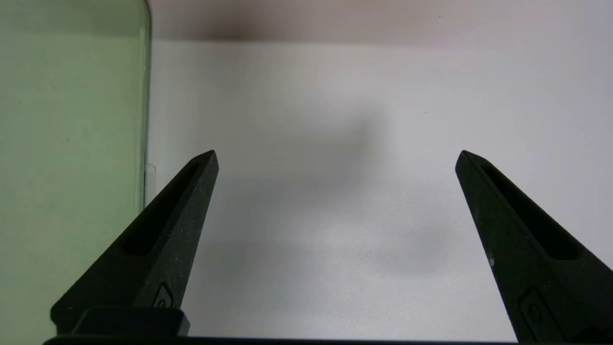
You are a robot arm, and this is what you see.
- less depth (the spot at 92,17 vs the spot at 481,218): The spot at 481,218
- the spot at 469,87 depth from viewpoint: 21.6 centimetres
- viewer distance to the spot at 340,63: 21.5 centimetres
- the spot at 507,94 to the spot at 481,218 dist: 16.3 centimetres
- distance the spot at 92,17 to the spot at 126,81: 5.0 centimetres
